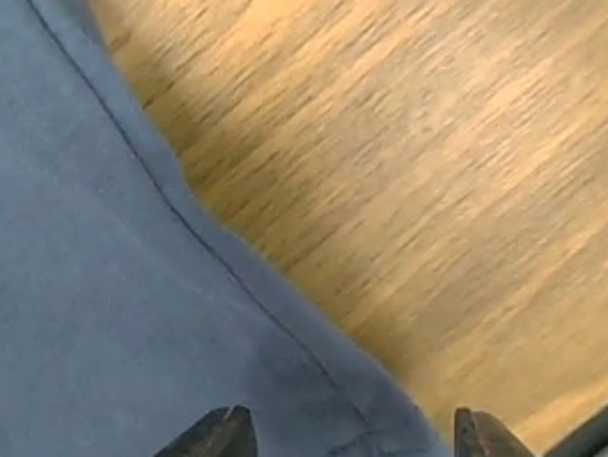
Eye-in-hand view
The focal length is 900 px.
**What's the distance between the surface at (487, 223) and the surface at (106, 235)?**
6.8 cm

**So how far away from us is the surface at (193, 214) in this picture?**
15.6 cm

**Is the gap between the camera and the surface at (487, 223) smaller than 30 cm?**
yes

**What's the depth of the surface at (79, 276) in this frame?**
15.9 cm

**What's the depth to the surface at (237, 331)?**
16.3 cm

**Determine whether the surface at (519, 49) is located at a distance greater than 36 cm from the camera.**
no

